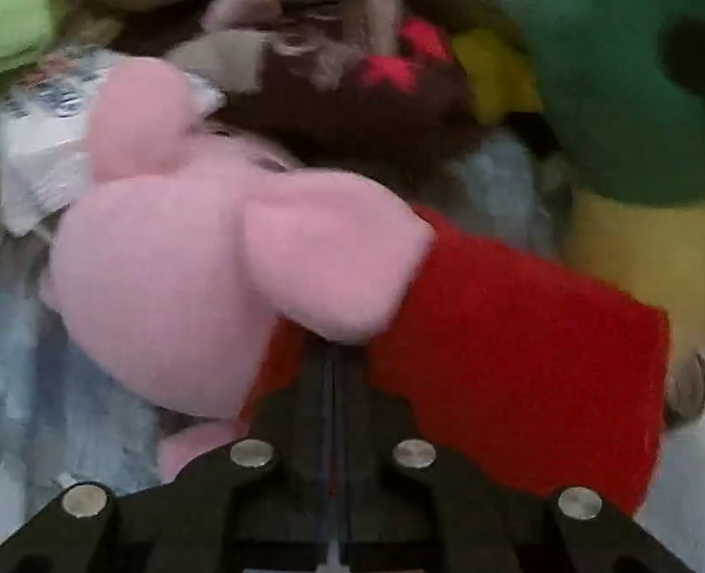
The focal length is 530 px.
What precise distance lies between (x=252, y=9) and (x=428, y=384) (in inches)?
6.17

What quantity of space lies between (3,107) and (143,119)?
0.076m

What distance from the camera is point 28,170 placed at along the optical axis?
0.128m

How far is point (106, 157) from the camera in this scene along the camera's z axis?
0.122 meters

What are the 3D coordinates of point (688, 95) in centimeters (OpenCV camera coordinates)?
(10.3, -5.4, 13.0)

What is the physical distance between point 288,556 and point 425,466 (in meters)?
0.024

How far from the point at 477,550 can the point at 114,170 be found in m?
0.117

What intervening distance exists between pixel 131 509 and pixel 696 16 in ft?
0.590

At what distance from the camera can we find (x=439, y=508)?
0.068m

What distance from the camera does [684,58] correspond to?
0.125m

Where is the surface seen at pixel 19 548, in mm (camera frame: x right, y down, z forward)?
(-43, 37, 54)

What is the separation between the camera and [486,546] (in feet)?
0.200

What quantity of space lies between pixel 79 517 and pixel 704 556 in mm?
297

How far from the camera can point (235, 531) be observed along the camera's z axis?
6.9 centimetres

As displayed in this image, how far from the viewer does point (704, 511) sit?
0.228 meters

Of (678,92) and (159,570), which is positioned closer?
(159,570)

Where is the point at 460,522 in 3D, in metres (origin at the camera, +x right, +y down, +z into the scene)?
(0.014, 0.032, 0.065)

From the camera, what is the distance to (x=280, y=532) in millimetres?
70

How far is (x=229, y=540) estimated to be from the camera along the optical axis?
0.216 ft
